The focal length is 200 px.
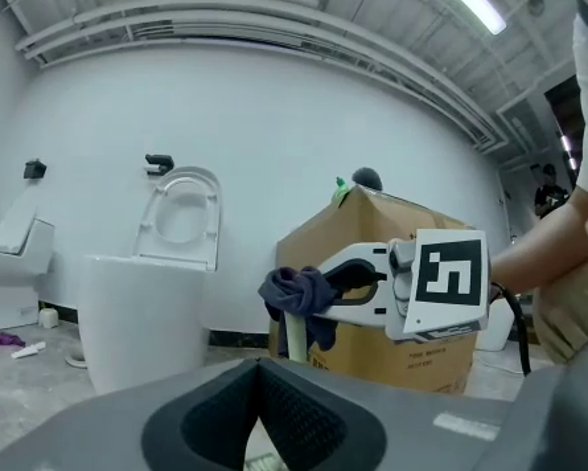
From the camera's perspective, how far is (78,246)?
2.688 ft

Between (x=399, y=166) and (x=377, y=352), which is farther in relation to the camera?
(x=399, y=166)

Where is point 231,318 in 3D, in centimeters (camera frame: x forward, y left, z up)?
(104.3, 35.0, -47.6)

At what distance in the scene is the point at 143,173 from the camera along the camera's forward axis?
104.7cm

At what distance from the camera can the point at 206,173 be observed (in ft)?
3.152

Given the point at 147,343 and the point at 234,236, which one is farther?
the point at 234,236

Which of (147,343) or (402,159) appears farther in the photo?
(402,159)

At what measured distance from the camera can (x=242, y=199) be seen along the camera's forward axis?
1.209 metres

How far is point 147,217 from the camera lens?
73.5 cm

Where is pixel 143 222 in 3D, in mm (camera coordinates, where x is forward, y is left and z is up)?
(720, 646, 71)

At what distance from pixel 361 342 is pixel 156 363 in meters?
0.455

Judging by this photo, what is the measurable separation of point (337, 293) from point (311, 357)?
0.410 metres

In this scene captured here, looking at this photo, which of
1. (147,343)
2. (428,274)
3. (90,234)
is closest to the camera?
(428,274)

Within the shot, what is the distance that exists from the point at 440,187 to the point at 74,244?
3.122m

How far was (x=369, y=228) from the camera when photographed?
447 mm

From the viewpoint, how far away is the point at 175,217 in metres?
0.849

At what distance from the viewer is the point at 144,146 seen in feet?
3.544

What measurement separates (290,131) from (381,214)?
48.26 inches

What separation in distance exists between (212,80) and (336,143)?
3.691ft

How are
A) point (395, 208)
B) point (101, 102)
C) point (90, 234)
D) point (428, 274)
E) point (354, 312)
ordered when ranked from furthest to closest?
point (101, 102), point (90, 234), point (395, 208), point (354, 312), point (428, 274)

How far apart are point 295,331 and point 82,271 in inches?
17.47

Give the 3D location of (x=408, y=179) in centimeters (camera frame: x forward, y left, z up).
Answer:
(171.8, -103.8, 51.6)

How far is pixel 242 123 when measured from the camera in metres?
1.325
